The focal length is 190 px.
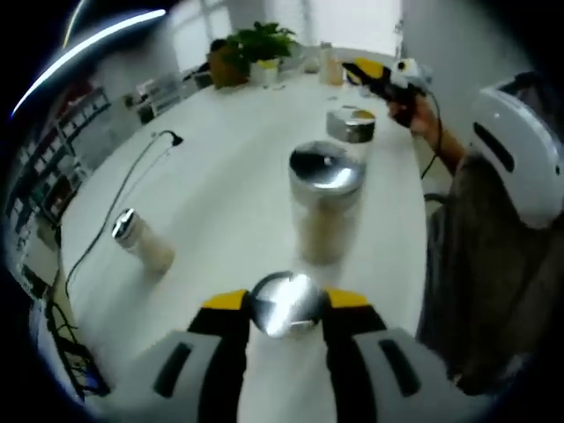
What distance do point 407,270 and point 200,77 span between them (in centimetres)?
213.7

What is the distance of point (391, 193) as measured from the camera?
25.7cm

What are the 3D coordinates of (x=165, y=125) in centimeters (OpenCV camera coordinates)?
(-51.7, -35.8, 60.2)

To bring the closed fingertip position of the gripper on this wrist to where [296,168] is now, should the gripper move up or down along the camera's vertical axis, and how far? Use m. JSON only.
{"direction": "up", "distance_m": 0.077}

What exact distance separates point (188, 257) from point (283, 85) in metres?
0.823

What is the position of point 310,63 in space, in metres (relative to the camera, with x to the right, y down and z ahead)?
(0.158, -0.927, 0.894)

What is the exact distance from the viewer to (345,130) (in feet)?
0.545

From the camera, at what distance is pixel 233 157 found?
1.158 feet

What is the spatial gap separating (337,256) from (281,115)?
1.370 ft

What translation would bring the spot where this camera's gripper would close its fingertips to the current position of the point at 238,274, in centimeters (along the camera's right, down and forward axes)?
(-5.3, 2.6, 7.7)

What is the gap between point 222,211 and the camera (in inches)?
10.38

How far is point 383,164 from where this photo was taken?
30.3 cm

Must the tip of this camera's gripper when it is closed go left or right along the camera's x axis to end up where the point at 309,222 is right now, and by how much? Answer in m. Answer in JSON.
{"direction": "right", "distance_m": 0.021}

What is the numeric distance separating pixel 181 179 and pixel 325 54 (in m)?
0.809

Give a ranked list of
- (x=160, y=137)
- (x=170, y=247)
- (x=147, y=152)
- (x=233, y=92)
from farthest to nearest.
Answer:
(x=233, y=92), (x=160, y=137), (x=147, y=152), (x=170, y=247)

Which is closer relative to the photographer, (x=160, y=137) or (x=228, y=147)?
(x=228, y=147)

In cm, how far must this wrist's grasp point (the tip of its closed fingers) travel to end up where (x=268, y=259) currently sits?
8.9

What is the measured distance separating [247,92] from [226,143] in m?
0.494

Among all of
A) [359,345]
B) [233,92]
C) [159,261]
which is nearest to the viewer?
[359,345]

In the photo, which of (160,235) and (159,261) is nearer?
(159,261)

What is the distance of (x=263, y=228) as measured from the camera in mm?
239

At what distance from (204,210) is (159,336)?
203 mm

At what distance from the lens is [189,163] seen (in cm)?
36.3

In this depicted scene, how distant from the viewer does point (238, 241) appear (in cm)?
22.9

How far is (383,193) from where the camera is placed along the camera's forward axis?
10.17 inches

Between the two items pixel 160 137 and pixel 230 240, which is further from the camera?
pixel 160 137

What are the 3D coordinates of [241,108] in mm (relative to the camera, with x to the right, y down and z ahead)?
(-149, -341, 545)
